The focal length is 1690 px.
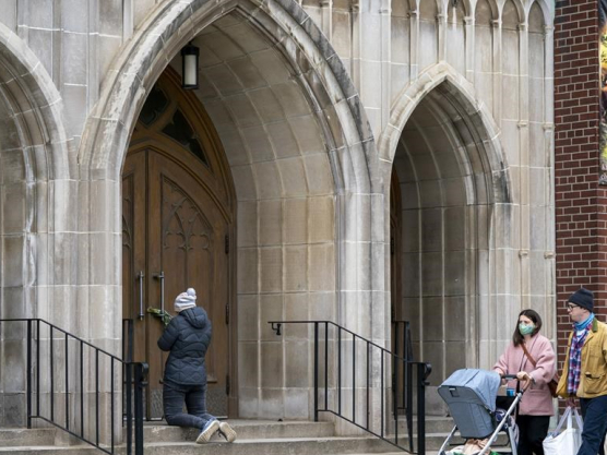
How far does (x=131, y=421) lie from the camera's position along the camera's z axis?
1268 cm

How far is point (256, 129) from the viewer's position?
1562cm

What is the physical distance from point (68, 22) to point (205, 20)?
134cm

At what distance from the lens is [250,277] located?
15.7m

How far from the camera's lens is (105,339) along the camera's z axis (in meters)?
13.4

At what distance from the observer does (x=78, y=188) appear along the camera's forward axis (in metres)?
13.4

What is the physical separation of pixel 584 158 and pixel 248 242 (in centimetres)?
330

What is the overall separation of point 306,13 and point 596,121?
315 centimetres

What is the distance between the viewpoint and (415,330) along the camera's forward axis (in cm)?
1682

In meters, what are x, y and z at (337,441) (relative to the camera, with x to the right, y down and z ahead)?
(0.29, 1.82, 14.39)

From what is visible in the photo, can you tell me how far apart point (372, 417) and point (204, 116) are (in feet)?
10.7

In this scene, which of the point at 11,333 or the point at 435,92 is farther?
the point at 435,92

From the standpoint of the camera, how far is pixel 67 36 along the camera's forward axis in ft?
44.1

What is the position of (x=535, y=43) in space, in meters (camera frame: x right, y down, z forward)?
(2.24, -1.78, 16.41)

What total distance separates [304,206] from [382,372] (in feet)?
5.53

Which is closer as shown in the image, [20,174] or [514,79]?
[20,174]

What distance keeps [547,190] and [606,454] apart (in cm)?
375

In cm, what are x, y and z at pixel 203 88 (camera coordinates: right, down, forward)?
(-92, -128, 1565)

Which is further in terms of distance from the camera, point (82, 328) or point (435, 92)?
point (435, 92)

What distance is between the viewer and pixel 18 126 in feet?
44.1

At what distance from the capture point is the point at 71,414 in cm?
1329
